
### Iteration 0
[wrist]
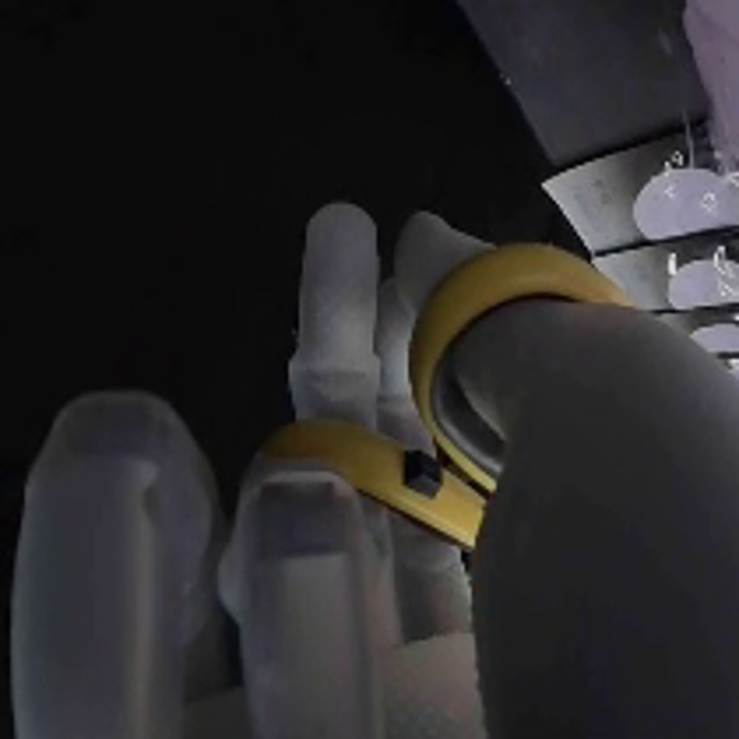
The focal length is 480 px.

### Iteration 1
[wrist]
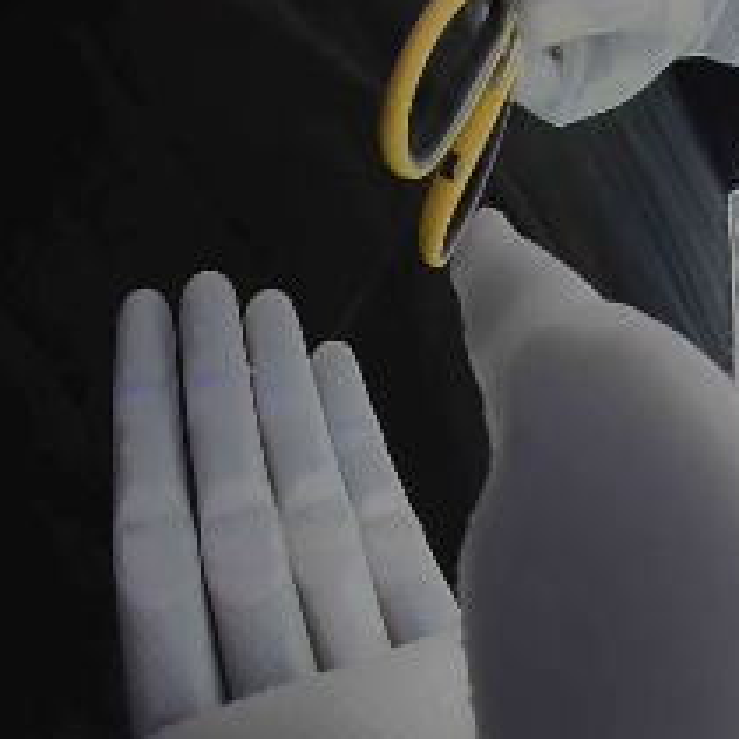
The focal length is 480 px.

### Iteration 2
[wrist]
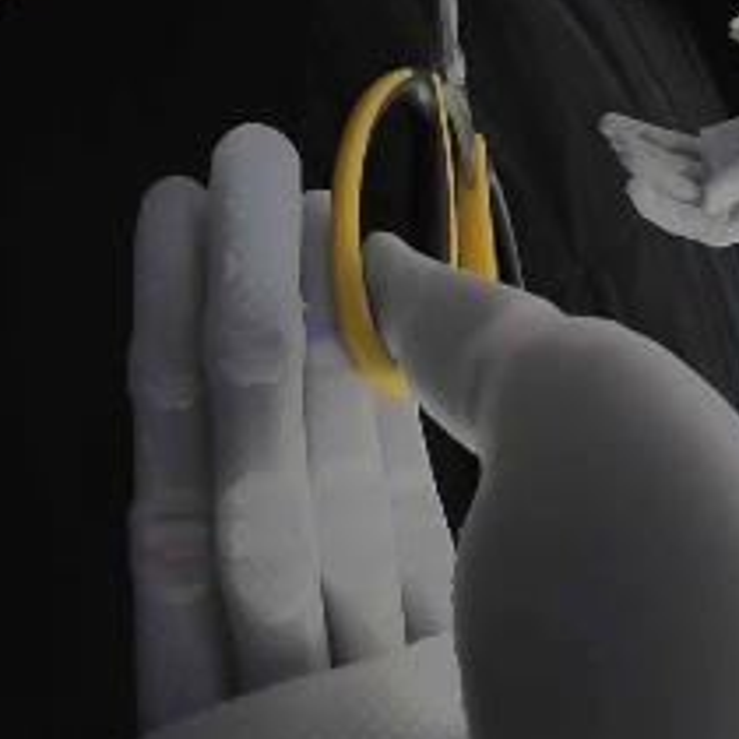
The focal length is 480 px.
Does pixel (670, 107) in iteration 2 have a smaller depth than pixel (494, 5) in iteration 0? No.
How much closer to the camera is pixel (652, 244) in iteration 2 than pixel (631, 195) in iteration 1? 211 millimeters.
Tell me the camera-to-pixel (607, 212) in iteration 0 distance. 319 millimeters.
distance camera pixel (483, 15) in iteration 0 252 millimeters.
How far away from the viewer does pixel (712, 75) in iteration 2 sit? 2061 millimeters.
